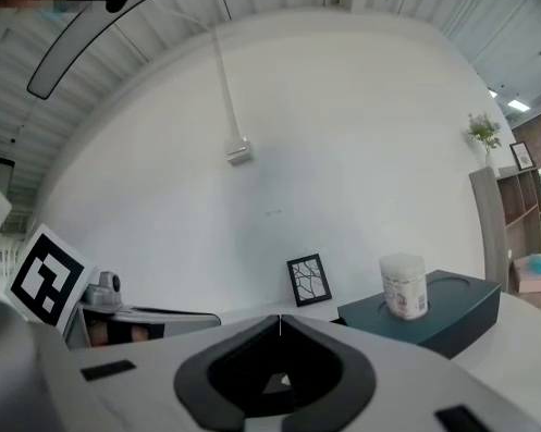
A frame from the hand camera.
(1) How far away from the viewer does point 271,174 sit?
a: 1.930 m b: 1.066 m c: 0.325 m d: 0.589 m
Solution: d
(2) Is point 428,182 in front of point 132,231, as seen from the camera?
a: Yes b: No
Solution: a
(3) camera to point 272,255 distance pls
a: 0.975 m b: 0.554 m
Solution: b
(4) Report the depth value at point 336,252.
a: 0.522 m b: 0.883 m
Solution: a
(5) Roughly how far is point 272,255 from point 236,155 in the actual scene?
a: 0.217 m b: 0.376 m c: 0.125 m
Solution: b
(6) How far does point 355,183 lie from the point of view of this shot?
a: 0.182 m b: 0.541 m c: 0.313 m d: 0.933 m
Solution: b
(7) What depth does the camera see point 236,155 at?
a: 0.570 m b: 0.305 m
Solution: a
